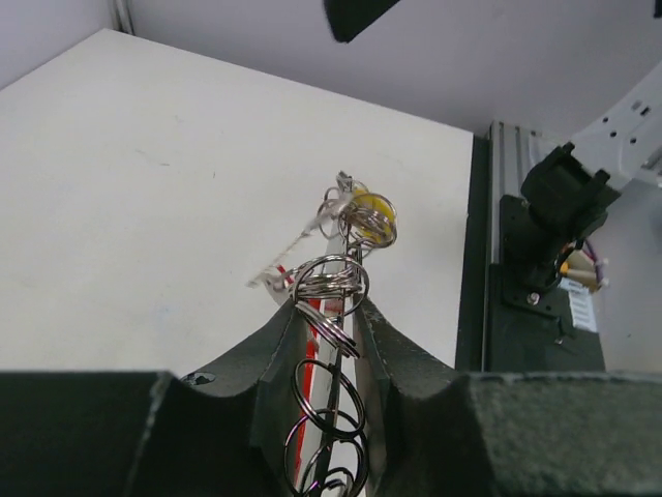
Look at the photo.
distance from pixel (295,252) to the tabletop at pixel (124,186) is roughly 23.1 centimetres
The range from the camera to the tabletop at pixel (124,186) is 50.3 centimetres.
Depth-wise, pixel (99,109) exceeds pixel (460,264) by 8.0 centimetres.
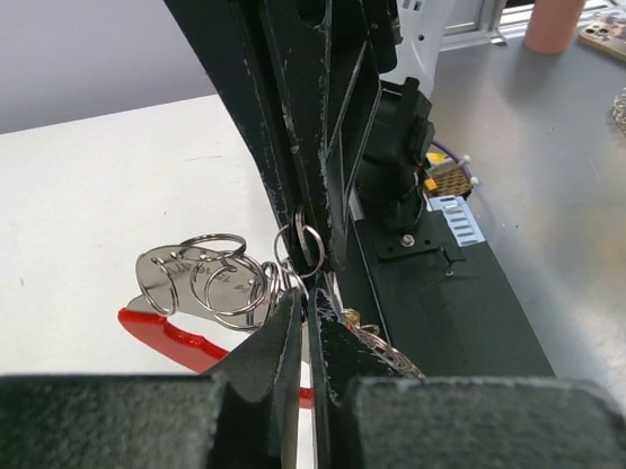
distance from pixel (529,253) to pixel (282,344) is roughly 43.5 centimetres
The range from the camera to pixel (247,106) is 13.9 centimetres.
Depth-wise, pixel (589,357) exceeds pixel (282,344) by 29.7 centimetres.
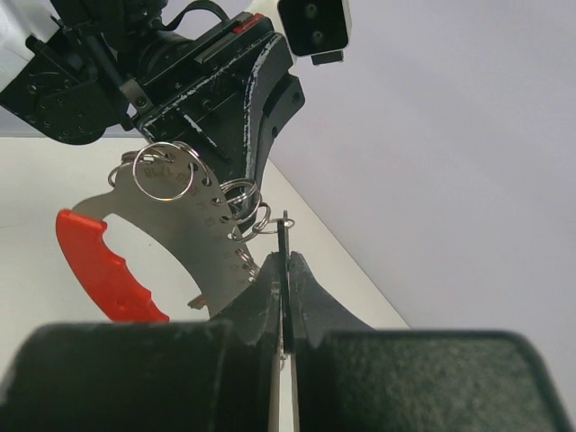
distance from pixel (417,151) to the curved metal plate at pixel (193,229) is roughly 63.5 centimetres
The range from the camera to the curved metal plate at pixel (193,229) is 15.2 centimetres.
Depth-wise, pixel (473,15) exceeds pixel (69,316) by 13.2 centimetres.
